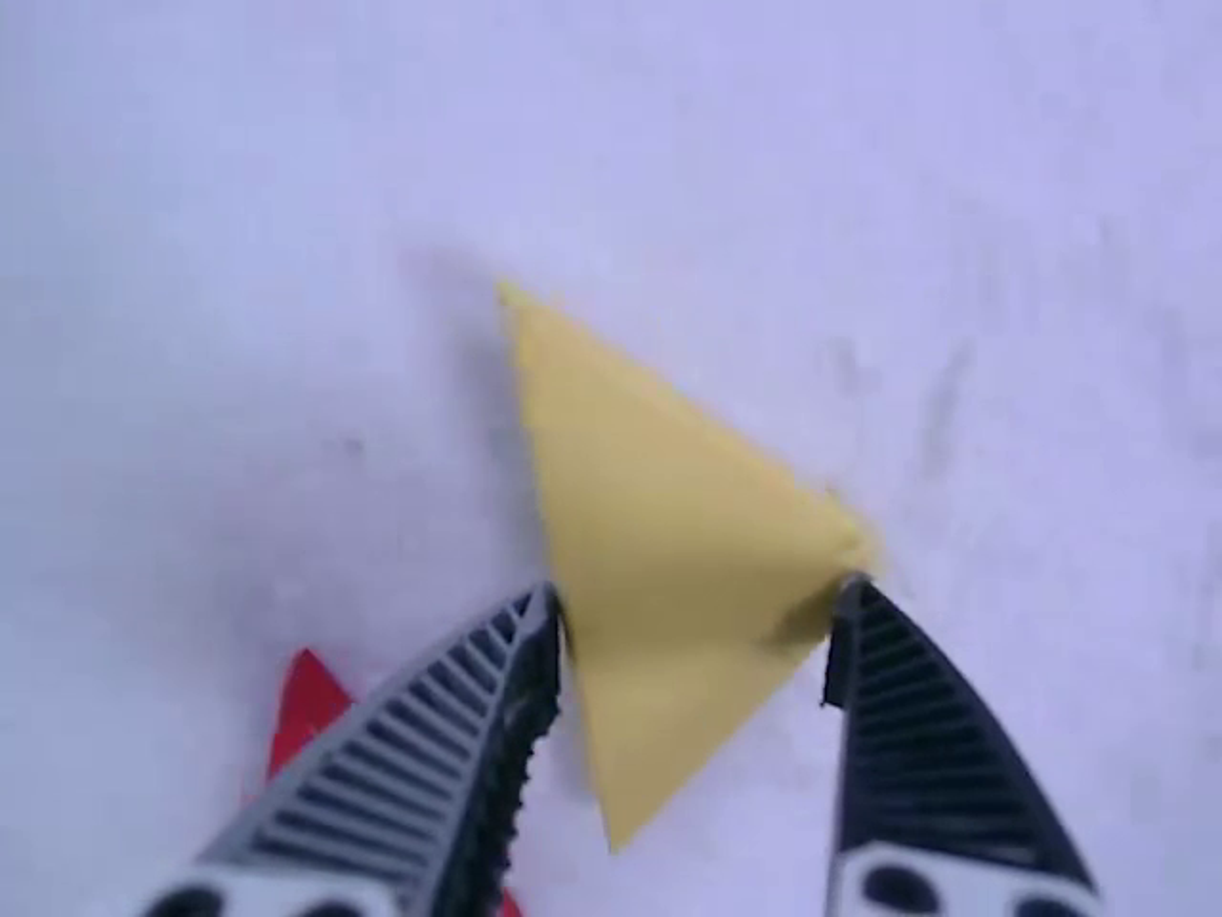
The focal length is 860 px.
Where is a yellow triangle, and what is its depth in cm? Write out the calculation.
Location: (697, 562)
Edge pixels: (551, 569), (846, 511)
Apparent size = √((846 - 551)² + (569 - 511)²) = 301 px
True size ≈ 4.1 cm
Depth = focal length × true size / apparent size = 860 × 4.1 / 301 = 11.7 cm
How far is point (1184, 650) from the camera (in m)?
0.13
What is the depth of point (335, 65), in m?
0.10
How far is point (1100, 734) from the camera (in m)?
0.14
